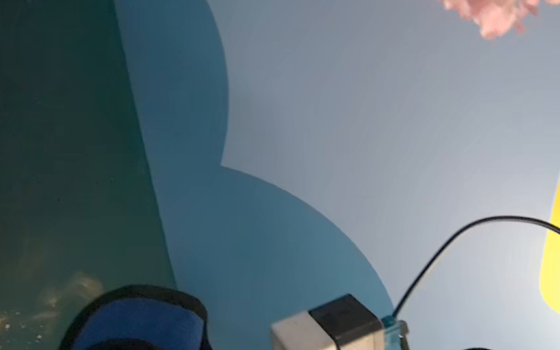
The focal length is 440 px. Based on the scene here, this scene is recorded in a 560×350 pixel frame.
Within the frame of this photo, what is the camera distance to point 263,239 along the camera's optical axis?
0.586m

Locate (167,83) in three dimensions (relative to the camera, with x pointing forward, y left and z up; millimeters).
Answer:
(525, 133, 96)

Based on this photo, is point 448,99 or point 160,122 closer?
point 448,99

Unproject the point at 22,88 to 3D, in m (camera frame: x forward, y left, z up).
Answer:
(0.342, 0.199, 0.061)

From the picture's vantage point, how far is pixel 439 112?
0.502 meters

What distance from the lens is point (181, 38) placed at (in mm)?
507

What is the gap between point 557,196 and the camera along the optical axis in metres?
0.508

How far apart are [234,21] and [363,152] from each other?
0.201 meters

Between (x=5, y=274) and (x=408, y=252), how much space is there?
44.7cm

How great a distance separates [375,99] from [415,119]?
50 mm

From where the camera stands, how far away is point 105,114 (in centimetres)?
44.6

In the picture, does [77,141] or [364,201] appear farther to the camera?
[364,201]

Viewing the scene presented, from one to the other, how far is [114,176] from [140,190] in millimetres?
51

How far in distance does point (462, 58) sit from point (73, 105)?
389 millimetres

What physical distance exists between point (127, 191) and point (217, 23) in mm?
199

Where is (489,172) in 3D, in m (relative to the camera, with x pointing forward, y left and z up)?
(0.513, -0.239, -0.001)

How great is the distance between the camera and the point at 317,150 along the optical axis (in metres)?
0.536

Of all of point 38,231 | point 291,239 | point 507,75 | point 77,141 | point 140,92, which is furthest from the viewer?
point 291,239

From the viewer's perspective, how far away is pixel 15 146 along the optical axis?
0.331 metres

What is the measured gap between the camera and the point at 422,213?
54.2 cm

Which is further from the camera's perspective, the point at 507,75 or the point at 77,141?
the point at 507,75

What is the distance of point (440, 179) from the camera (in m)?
0.525

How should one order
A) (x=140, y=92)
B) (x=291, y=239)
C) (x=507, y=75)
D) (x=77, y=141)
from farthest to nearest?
(x=291, y=239)
(x=140, y=92)
(x=507, y=75)
(x=77, y=141)
